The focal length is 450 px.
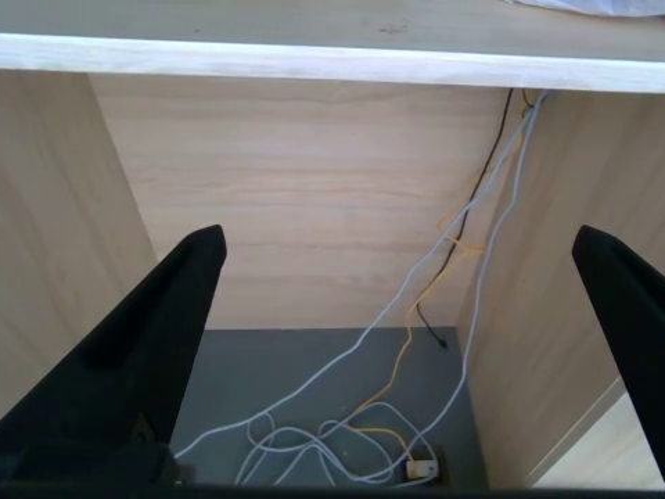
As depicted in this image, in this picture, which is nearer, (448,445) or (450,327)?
(448,445)

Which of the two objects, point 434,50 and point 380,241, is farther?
point 380,241

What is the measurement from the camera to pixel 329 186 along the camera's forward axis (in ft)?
2.957

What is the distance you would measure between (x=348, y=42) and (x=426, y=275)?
0.873 m

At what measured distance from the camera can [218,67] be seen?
251mm

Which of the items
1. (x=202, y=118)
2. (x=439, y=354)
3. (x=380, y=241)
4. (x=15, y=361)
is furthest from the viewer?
(x=439, y=354)

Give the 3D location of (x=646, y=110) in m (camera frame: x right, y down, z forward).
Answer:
(0.368, -0.163, 0.500)

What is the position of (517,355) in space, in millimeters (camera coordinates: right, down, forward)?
(356, 205, 834)

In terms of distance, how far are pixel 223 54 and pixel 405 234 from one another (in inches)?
30.65

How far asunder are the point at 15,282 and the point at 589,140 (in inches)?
31.23

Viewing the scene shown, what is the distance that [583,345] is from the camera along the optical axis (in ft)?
2.029

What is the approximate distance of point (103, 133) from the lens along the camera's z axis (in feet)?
2.638

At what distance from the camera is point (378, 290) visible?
3.706 ft

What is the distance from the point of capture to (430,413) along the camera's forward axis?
1086mm

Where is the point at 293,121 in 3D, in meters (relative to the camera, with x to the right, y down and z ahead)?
(-0.066, -0.221, 0.801)

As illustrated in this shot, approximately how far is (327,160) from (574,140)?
1.388ft

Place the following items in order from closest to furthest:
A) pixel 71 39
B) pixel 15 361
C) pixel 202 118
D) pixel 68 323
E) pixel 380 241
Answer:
pixel 71 39
pixel 15 361
pixel 68 323
pixel 202 118
pixel 380 241

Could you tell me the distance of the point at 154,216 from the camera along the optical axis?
0.962 meters

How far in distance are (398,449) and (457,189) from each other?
61.4cm

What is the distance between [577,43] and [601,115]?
0.387 metres

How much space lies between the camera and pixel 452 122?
79.2 centimetres

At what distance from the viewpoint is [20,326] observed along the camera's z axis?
0.630 meters

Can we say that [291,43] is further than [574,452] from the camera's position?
No
